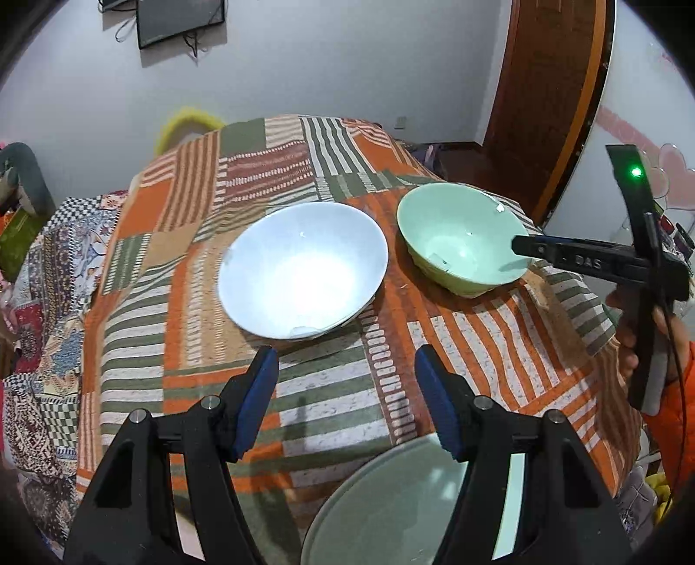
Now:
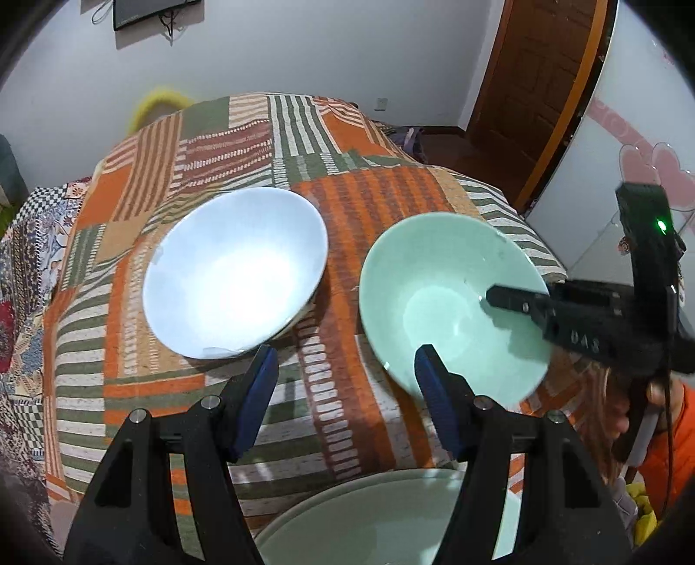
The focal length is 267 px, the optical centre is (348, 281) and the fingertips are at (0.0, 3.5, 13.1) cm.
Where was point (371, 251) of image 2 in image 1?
[419, 253]
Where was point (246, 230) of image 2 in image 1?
[308, 238]
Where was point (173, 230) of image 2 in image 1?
[240, 237]
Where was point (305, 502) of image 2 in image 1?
[362, 468]
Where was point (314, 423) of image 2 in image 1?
[378, 394]
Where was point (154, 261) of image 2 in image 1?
[226, 263]
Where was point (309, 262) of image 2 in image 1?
[369, 264]
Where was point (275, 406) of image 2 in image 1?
[343, 381]
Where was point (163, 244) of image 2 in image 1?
[232, 248]
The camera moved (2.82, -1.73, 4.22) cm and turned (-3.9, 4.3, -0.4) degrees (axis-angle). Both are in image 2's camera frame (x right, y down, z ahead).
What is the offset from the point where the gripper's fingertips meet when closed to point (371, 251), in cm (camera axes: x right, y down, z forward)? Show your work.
Same point in image 1: (419, 253)
Lens distortion: too large to triangulate
Estimated depth ≈ 16.7 cm
Right of the camera = (x - centre x) · depth / focal length = (371 - 348) · 16.7 / 267 = 1.4 cm
Down from the camera = (y - centre y) · depth / focal length = (251 - 281) · 16.7 / 267 = -1.9 cm
From the fingertips = (right, down, depth) - fingertips = (1.4, -1.9, 16.7) - (0.0, 3.5, 13.1) = (1.4, -5.4, 3.6) cm
If I closed now, would that point be between the fingertips? no
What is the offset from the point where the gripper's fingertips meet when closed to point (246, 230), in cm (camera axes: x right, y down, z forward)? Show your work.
Same point in image 1: (308, 238)
Lens distortion: too large to triangulate
Estimated depth ≈ 21.4 cm
Right of the camera ≈ -8.7 cm
Down from the camera ≈ -4.4 cm
From the fingertips = (right, down, depth) - fingertips = (-8.7, -4.4, 21.4) - (0.0, 3.5, 13.1) = (-8.7, -7.9, 8.3) cm
If I closed now, would that point be between the fingertips? no
